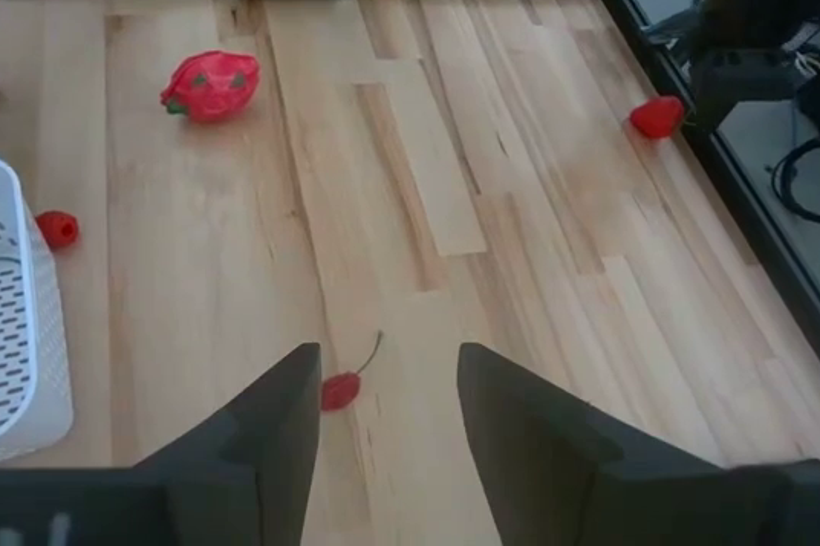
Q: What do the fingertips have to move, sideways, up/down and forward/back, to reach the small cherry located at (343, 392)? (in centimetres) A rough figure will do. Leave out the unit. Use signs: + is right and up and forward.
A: -1, -12, 17
